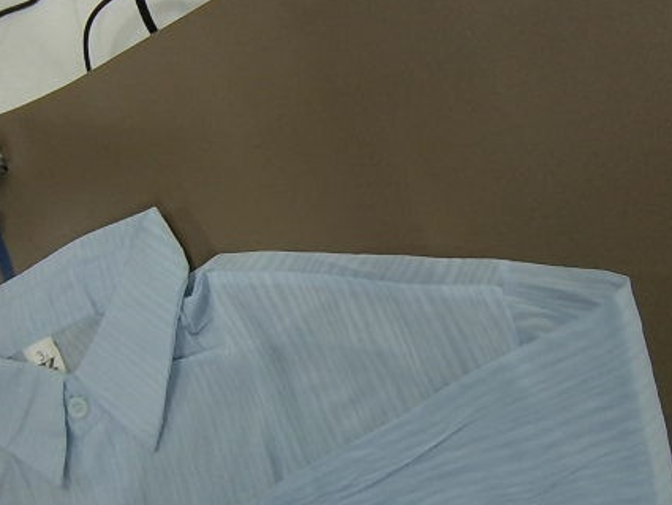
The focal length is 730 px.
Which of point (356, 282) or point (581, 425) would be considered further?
point (356, 282)

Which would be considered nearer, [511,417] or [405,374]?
[511,417]

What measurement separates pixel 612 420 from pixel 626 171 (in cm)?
9.6

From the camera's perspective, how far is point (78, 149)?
40.7cm

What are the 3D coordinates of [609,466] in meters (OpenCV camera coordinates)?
(0.104, 0.082, 0.276)

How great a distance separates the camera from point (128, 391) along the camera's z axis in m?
0.391

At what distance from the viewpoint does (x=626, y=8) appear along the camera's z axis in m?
0.277

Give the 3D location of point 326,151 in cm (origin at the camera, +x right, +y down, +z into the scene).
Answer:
(-0.4, -4.7, 33.8)

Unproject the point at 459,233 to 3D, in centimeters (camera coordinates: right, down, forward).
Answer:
(5.3, -0.8, 31.1)

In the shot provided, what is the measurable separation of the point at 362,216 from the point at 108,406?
178 millimetres

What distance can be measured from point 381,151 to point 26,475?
0.280m

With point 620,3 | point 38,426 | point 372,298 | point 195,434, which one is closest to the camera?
point 620,3

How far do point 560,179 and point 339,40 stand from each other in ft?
0.395

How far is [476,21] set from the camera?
0.304m

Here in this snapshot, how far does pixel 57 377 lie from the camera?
41.2 cm

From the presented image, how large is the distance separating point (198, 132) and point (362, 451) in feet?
0.575

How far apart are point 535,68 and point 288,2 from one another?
12.4 centimetres

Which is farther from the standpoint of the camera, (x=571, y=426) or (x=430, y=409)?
(x=430, y=409)

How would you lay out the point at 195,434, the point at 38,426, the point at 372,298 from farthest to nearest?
the point at 38,426, the point at 195,434, the point at 372,298

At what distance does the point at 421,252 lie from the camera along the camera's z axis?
1.047ft

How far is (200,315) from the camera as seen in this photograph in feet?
1.204

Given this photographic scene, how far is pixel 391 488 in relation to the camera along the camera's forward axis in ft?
1.069

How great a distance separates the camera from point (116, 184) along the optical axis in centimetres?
39.6
